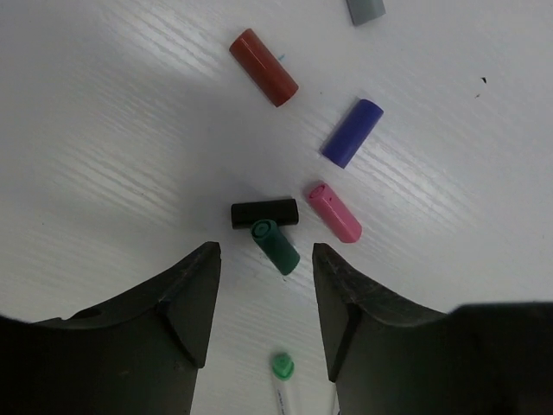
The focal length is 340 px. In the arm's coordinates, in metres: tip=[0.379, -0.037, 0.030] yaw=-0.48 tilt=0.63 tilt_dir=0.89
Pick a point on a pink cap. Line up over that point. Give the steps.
Pink cap: at (323, 199)
Going straight down, the gripper lands at: (264, 245)
Offset right in the image ≈ 0.028 m
Offset up in the image ≈ 0.020 m
Image right, in the arm's axes = (cos(yaw), sin(yaw)) = (cos(-0.48), sin(-0.48)) = (0.887, -0.462)
Image up, in the arm's axes = (-sin(yaw), cos(yaw)) = (0.462, 0.887)
Move = offset right · image right + offset up · image up = 0.028 · (0.887, -0.462) + 0.020 · (0.462, 0.887) = (0.034, 0.005) m
New position = tip + move = (0.379, -0.037) + (0.034, 0.005) = (0.413, -0.032) m
Length of the move = √(0.034² + 0.005²) = 0.034 m
Lined up already (within 0.02 m)? 0.034 ≥ 0.02, so no
